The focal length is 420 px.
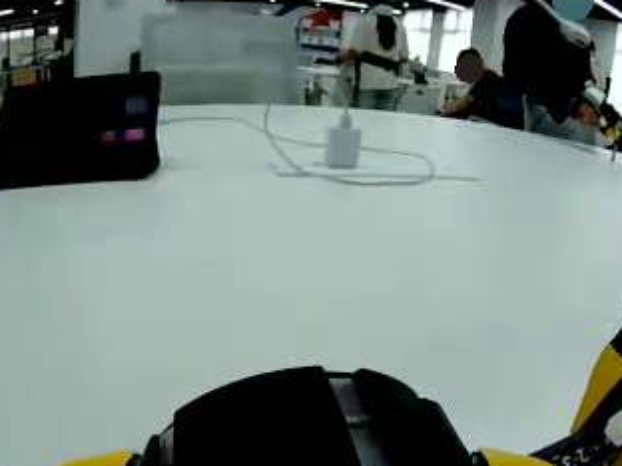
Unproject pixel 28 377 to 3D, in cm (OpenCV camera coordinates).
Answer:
(-15.2, 7.4, 17.9)

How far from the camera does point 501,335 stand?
25.1cm

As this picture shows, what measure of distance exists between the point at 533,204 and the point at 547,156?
511mm

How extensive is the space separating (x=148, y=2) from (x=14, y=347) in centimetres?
456.0

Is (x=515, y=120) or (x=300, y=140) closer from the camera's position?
(x=300, y=140)

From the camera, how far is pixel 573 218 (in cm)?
50.0

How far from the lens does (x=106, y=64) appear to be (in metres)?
3.809

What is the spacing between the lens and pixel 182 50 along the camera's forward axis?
1.065 meters

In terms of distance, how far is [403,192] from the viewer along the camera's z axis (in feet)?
1.645

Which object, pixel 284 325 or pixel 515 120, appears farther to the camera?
pixel 515 120

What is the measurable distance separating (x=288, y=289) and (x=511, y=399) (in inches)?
6.30

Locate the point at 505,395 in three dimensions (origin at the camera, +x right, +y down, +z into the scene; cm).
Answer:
(10.7, 8.8, 20.1)

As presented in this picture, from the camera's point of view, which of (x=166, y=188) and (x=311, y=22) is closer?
(x=166, y=188)

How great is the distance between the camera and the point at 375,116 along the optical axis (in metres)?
1.093

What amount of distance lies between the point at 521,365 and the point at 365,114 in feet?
3.173

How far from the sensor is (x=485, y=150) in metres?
0.844

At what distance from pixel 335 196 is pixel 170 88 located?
802mm

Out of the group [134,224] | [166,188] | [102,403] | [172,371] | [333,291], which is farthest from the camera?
[166,188]

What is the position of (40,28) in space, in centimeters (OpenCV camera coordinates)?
(-353.0, -275.1, 423.2)

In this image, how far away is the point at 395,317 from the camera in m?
0.263

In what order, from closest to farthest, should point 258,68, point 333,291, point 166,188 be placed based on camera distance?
point 333,291 < point 166,188 < point 258,68

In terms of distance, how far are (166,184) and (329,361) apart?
32.9cm

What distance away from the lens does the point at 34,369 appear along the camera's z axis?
0.609ft
